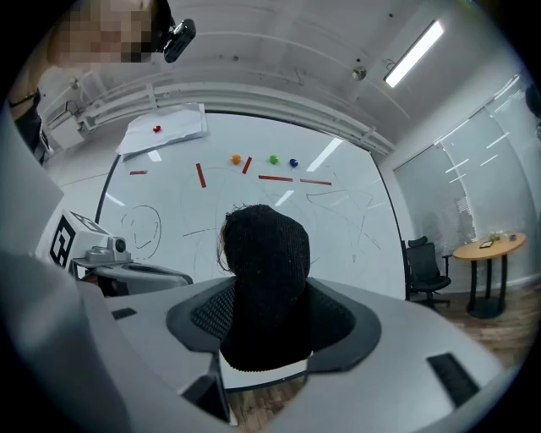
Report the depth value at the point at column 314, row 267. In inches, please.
12.3 in

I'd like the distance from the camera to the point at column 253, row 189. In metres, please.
0.333 m

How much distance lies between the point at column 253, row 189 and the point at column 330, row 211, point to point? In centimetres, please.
25.0 cm

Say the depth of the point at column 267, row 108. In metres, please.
1.261 m

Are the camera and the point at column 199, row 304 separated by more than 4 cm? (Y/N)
Y

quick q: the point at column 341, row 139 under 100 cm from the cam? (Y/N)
Y

